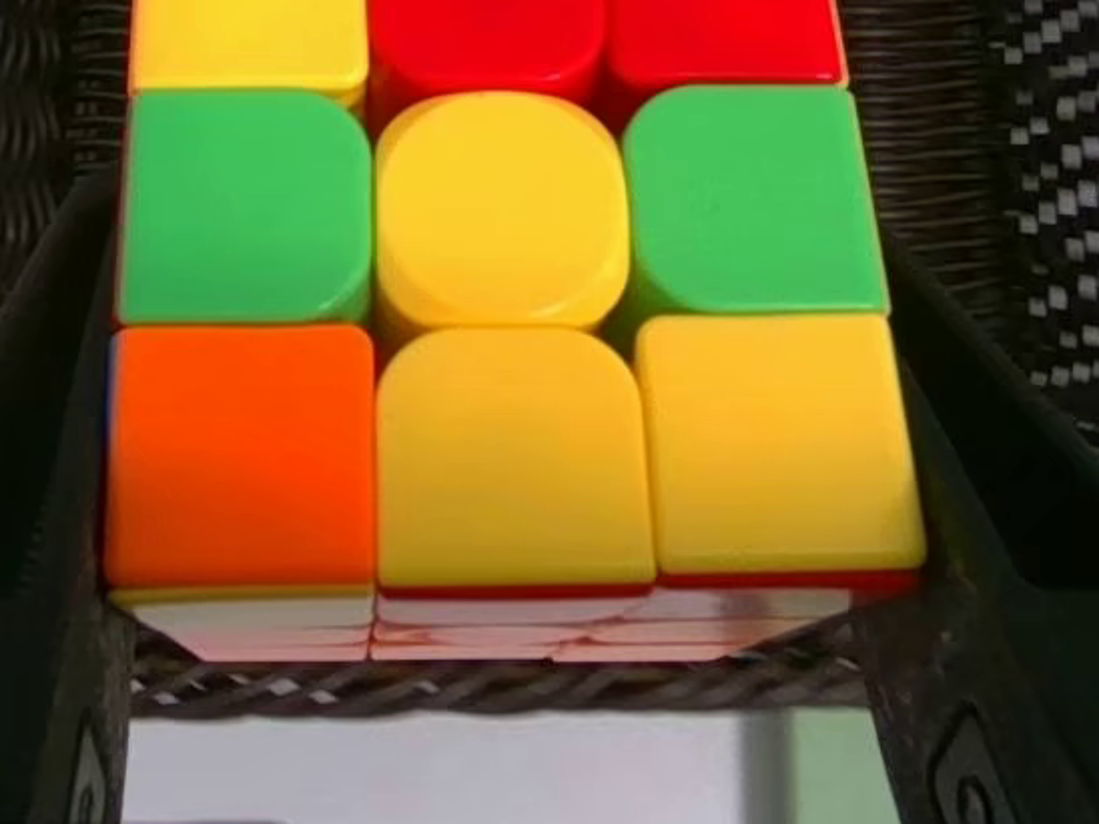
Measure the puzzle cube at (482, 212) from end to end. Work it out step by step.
Actual size ~ 1.9 cm
Opposite edges: (376, 220), (626, 203)
Apparent size = sqrt((626 - 376)**2 + (220 - 203)**2) = 251 px
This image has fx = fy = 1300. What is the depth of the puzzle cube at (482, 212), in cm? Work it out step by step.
Distance = focal length * actual size / apparent size = 1300 * 1.9 / 251 = 9.8 cm
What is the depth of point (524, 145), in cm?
10.2
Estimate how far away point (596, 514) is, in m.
0.091
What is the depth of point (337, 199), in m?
0.100
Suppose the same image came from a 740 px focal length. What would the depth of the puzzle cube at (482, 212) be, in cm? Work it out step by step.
Distance = focal length * actual size / apparent size = 740 * 1.9 / 251 = 5.6 cm
